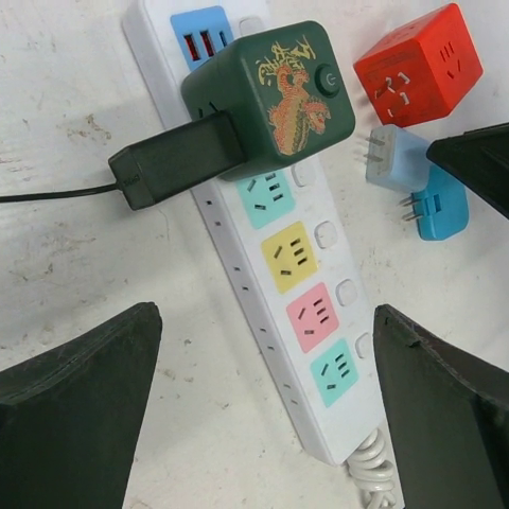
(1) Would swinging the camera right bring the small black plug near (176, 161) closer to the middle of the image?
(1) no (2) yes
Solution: 1
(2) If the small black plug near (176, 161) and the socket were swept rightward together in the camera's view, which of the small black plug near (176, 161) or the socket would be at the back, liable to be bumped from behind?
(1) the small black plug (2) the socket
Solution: 1
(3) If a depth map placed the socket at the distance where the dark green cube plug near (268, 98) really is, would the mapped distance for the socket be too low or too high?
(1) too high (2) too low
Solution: 2
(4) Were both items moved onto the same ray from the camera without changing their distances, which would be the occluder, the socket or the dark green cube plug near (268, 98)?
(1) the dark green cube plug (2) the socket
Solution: 1
